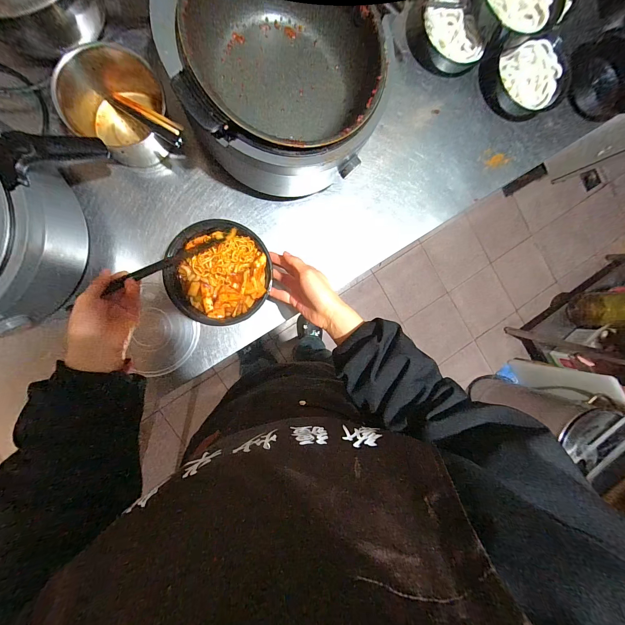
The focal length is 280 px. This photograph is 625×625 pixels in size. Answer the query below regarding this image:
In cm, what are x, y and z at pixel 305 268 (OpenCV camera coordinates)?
(-1.0, -6.6, 42.4)

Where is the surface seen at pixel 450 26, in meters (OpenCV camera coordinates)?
(0.278, -0.577, 0.573)

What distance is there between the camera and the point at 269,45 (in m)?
0.455

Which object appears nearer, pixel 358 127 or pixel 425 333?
pixel 358 127

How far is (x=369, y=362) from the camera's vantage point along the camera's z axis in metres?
0.366

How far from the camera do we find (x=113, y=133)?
0.518 meters

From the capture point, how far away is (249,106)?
0.449 meters

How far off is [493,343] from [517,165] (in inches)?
51.86

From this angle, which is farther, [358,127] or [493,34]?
[493,34]

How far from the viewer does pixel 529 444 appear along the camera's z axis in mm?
262

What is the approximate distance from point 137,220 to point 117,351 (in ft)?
0.952

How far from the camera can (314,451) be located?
8.47 inches

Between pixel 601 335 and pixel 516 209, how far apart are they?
2.708 feet

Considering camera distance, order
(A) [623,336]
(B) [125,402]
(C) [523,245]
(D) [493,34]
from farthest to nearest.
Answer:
(C) [523,245], (A) [623,336], (D) [493,34], (B) [125,402]

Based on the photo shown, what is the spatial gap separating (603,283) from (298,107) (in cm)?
239.1

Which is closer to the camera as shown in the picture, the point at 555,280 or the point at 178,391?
the point at 178,391

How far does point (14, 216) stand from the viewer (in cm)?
34.9

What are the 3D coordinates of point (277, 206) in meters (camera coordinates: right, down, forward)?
(-0.071, -0.213, 0.570)

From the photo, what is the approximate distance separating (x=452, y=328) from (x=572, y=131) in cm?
112.3

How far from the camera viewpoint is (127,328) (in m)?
0.383

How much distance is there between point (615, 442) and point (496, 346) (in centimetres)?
74.5

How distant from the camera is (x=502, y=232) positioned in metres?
1.673

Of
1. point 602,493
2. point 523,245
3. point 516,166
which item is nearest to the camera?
point 516,166
